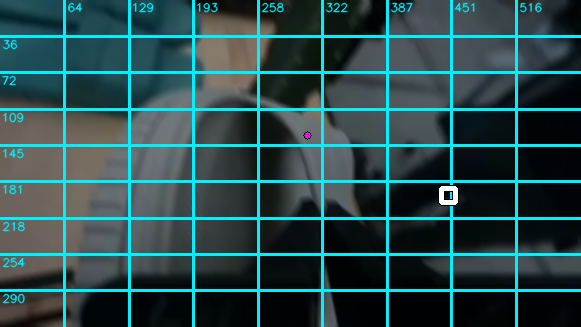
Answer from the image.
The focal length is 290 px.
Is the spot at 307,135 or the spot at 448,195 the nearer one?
Should be the spot at 307,135.

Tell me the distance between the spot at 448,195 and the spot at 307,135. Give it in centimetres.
Best guess: 111.4 centimeters.

